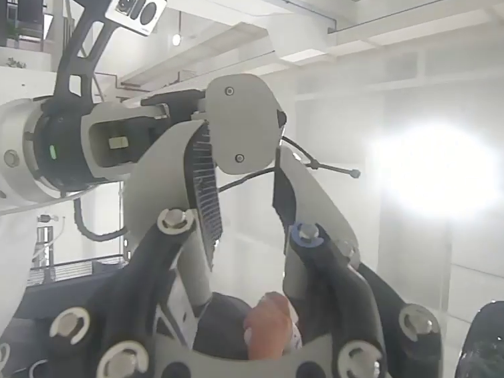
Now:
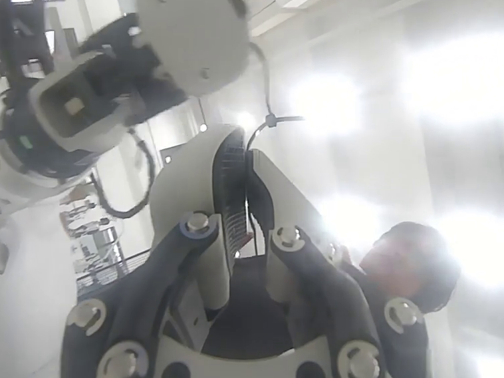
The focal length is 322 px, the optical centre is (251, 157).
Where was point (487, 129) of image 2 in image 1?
[439, 218]
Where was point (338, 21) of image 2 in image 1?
[327, 85]
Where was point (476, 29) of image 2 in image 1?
[447, 126]
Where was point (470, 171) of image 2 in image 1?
[416, 254]
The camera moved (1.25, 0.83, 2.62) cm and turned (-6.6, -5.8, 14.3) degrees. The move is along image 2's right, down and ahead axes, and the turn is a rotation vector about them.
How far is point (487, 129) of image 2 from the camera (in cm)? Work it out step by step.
In image 1: (439, 218)
Lens distortion: too large to triangulate
Estimated depth ≈ 536.7 cm
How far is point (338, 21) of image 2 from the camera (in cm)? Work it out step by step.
In image 1: (327, 85)
Lens distortion: small
Corrected for the turn = (327, 85) rotated by (6.6, 5.8, -14.3) degrees = (339, 20)
Disparity in x = 339 - 338 = 1 px, too small to triangulate
Estimated depth ≈ 686.6 cm
